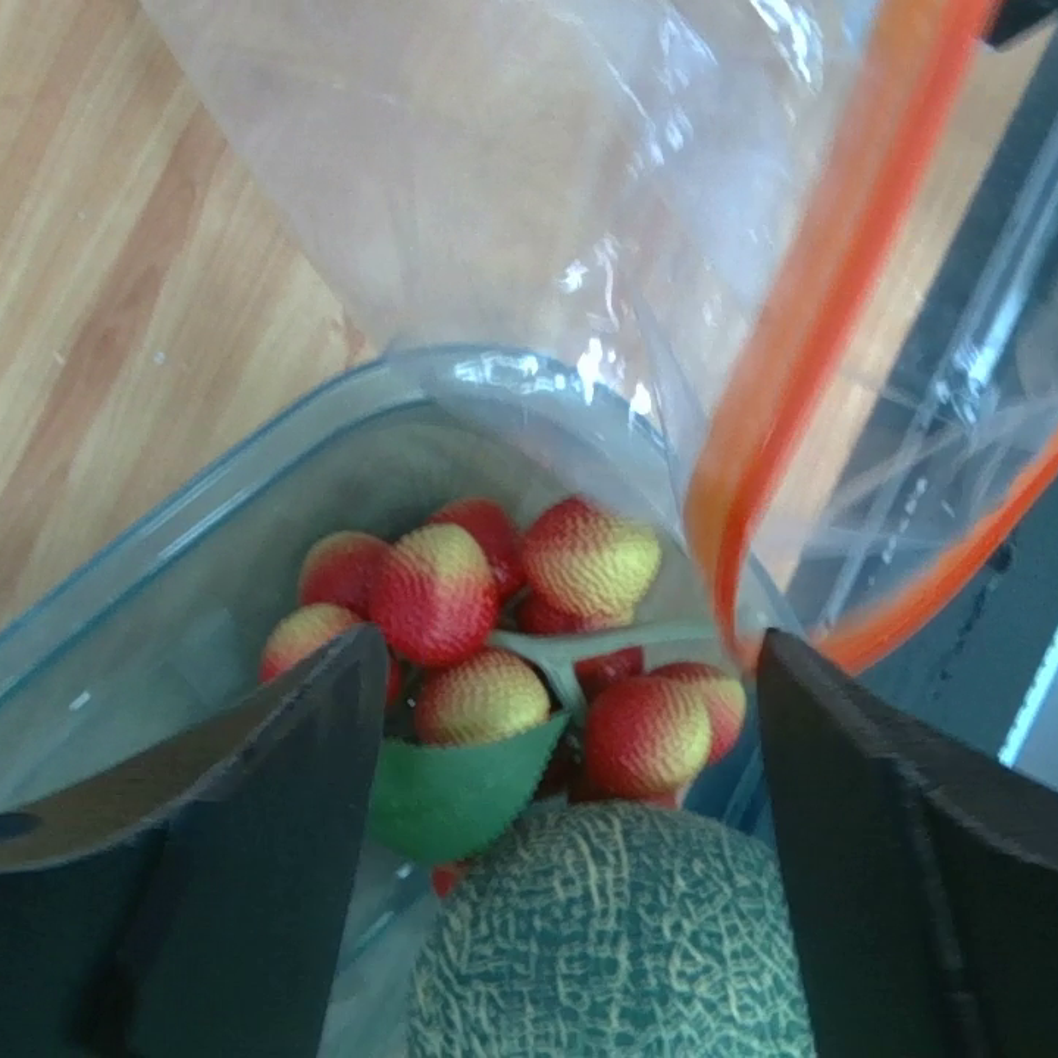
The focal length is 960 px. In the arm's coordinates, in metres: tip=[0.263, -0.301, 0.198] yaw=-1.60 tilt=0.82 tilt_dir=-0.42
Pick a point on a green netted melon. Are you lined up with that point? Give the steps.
Green netted melon: pixel (612, 938)
Going straight down, the gripper lands at: (397, 549)
Gap right in the picture ≈ 0.035 m
Gap up in the picture ≈ -0.085 m
Picture right, in the arm's axes = (cos(yaw), sin(yaw)) = (cos(-1.60), sin(-1.60)) = (-0.029, -1.000)
Picture up, in the arm's axes = (-sin(yaw), cos(yaw)) = (1.000, -0.029)
Move = gap right × picture right + gap up × picture up = 0.035 × (-0.029, -1.000) + (-0.085) × (1.000, -0.029) = (-0.086, -0.033) m
Goal = tip + move = (0.263, -0.301) + (-0.086, -0.033) = (0.177, -0.334) m
Length of the move = √((-0.086)² + (-0.033)²) = 0.092 m
Lined up (within 0.02 m)? 0.092 ≥ 0.02, so no
